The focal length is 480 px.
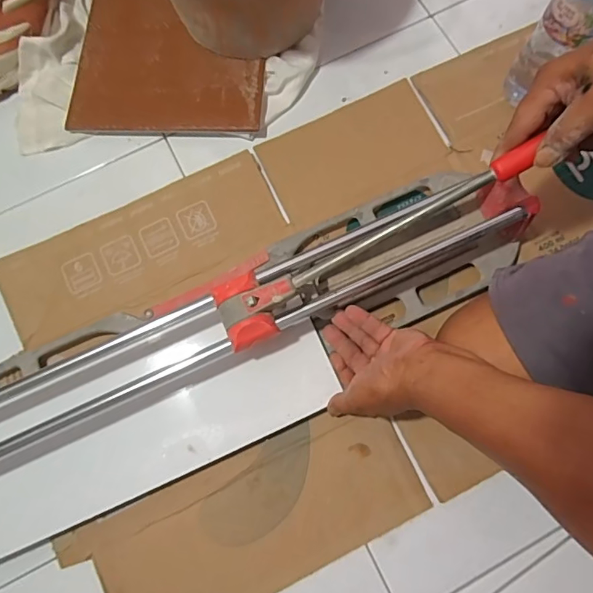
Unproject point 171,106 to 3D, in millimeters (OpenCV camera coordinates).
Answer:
(-159, -243, 609)

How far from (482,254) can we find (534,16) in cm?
37.4

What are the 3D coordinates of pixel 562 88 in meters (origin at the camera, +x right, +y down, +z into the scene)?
(0.204, -0.160, 0.361)

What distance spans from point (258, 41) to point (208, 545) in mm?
580

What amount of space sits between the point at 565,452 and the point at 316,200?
388 millimetres

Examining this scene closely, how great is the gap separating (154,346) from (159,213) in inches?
6.59

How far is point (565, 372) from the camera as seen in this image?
1.279 ft

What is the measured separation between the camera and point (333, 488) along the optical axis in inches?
20.36

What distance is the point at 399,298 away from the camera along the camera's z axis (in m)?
0.550

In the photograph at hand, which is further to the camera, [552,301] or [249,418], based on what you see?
[249,418]

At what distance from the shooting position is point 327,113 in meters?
0.629

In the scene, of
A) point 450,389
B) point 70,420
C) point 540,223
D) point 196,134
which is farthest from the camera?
point 196,134

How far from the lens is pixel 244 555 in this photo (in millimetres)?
504

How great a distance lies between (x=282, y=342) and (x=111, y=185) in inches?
12.07

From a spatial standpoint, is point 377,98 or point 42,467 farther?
point 377,98

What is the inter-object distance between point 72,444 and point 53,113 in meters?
0.424

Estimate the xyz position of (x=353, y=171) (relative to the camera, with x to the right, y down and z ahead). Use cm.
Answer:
(7.2, -15.9, 60.5)

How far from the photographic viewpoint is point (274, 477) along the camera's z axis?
51.9cm

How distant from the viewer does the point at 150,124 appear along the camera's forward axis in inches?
24.03

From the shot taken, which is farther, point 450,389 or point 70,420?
point 70,420

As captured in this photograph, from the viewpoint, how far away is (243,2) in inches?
20.63

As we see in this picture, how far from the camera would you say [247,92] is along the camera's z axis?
0.615m

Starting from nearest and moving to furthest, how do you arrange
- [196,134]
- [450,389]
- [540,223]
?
[450,389], [540,223], [196,134]
